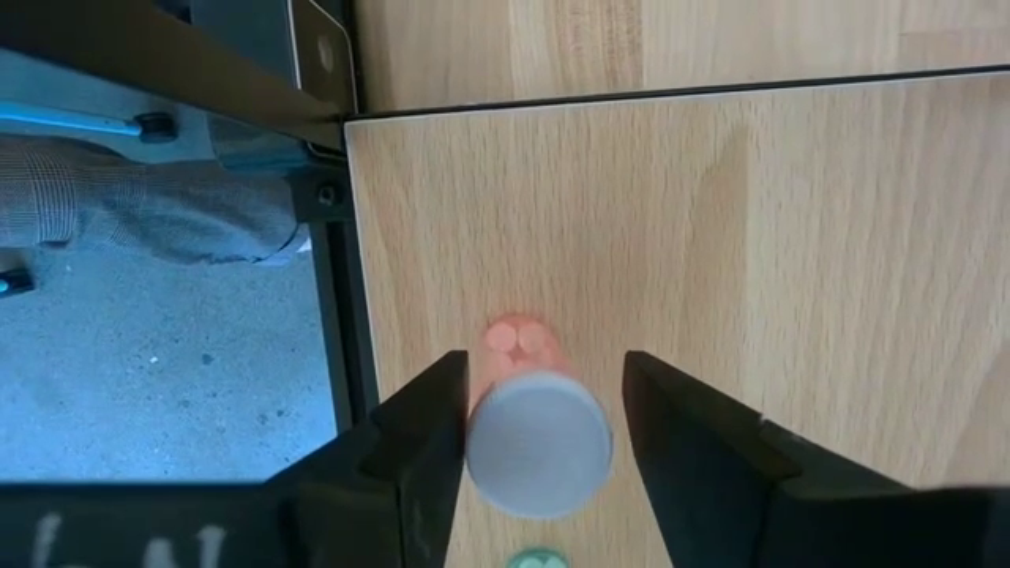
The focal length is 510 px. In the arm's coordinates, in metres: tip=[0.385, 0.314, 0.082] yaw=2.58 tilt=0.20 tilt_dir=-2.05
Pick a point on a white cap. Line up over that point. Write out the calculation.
White cap: pixel (543, 414)
Going straight down, the gripper lands at: (554, 369)
Gap right in the image ≈ -0.003 m
Gap up in the image ≈ -0.001 m
Image right, in the arm's axes = (cos(yaw), sin(yaw)) = (cos(2.58), sin(2.58)) = (-0.846, 0.533)
Image up, in the arm's axes = (-sin(yaw), cos(yaw)) = (-0.533, -0.846)
Move = gap right · image right + gap up · image up = -0.003 · (-0.846, 0.533) + (-0.001) · (-0.533, -0.846) = (0.003, -0.001) m
Goal = tip + move = (0.385, 0.314) + (0.003, -0.001) = (0.388, 0.313) m
Distance to move = √(0.003² + (-0.001)²) = 0.003 m
Already lined up (within 0.02 m)? 0.003 < 0.02, so yes
